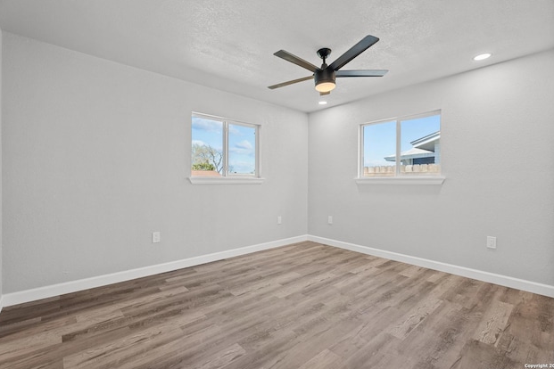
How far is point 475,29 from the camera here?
87.5 inches

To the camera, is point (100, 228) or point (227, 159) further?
point (227, 159)

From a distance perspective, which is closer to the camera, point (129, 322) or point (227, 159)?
point (129, 322)

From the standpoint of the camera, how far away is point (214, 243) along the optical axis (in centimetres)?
370

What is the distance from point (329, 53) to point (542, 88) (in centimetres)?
217

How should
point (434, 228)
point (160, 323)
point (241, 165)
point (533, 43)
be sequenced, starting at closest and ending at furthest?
point (160, 323) < point (533, 43) < point (434, 228) < point (241, 165)

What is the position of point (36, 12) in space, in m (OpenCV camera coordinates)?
(-1.89, -1.35, 2.04)

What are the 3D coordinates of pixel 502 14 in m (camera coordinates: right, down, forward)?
(1.76, -1.32, 2.03)

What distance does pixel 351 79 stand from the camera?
3296 mm

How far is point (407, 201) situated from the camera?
3.62m

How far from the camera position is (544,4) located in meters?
1.89

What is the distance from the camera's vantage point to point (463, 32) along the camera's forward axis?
2.26 metres

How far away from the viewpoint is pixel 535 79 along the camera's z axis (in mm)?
2635

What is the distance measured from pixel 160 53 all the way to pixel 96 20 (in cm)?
60

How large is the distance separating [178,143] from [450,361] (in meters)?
3.35

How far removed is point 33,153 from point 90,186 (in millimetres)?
540

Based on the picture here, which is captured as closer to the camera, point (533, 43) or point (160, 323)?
point (160, 323)

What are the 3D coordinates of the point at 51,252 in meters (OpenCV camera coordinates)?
(-2.19, 0.66, 2.52)

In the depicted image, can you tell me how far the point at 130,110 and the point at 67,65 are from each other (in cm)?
66

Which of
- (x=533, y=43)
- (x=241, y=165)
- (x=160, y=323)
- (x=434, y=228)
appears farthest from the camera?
(x=241, y=165)

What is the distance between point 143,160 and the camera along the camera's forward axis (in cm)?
307

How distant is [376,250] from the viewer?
12.9ft

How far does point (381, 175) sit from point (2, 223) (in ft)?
14.5
